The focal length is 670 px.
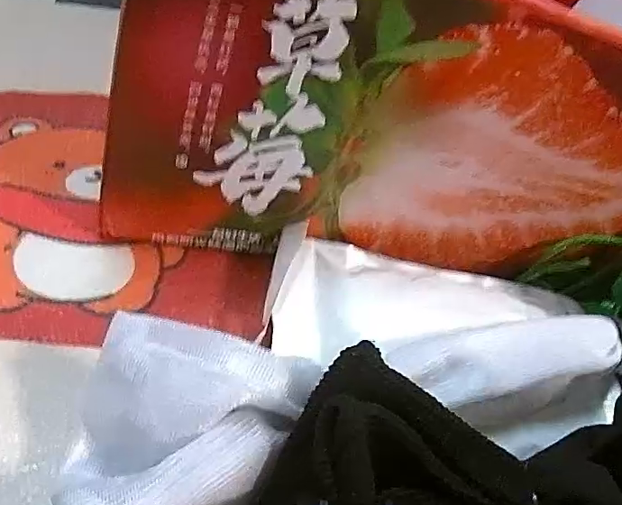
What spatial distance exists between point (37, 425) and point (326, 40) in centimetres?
15.0

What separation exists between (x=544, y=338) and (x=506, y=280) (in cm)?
7.6

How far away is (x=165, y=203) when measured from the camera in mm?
247

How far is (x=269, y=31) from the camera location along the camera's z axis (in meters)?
0.210

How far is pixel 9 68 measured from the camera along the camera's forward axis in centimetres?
35.2

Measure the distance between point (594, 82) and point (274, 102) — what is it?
120mm

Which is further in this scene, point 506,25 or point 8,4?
point 8,4

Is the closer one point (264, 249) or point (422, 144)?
point (422, 144)

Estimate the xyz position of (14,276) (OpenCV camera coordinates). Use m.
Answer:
(-0.107, 0.006, 0.227)

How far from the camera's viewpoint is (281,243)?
0.854 ft

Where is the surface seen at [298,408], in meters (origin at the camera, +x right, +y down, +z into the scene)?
(-0.003, 0.035, 0.149)

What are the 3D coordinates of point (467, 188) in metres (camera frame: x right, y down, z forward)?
(0.061, -0.026, 0.260)

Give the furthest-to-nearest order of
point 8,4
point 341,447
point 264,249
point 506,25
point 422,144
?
point 8,4 > point 264,249 > point 422,144 > point 506,25 > point 341,447

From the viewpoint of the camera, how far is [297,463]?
0.469 feet

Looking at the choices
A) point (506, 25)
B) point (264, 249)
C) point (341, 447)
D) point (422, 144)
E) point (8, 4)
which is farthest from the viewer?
point (8, 4)

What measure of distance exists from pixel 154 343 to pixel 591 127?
18.9cm

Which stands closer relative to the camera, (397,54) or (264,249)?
(397,54)

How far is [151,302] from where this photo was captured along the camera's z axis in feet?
0.769

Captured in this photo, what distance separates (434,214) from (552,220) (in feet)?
0.180

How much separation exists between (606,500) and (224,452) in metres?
0.110

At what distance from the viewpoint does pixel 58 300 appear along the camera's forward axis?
0.224m

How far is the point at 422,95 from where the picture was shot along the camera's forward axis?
0.761 ft

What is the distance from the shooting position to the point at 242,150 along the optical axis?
0.778ft
